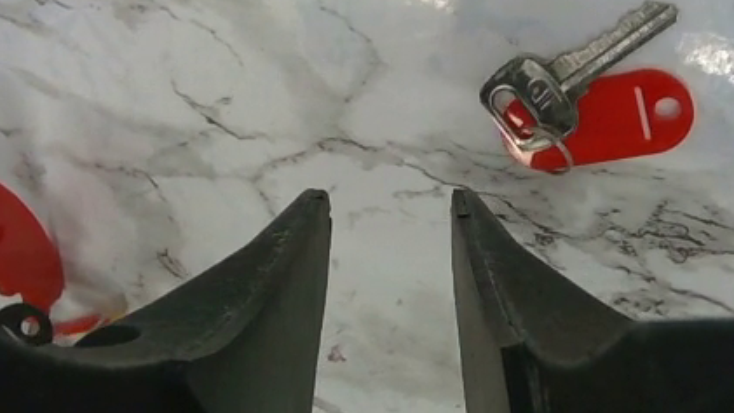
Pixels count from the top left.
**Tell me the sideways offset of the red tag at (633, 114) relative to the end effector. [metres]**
Approximately 0.062m right.

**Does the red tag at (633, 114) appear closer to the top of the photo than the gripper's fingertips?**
Yes.

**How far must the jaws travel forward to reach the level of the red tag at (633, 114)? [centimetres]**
About 3.1cm, forward only.

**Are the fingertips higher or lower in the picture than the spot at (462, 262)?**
The fingertips are higher in the picture.

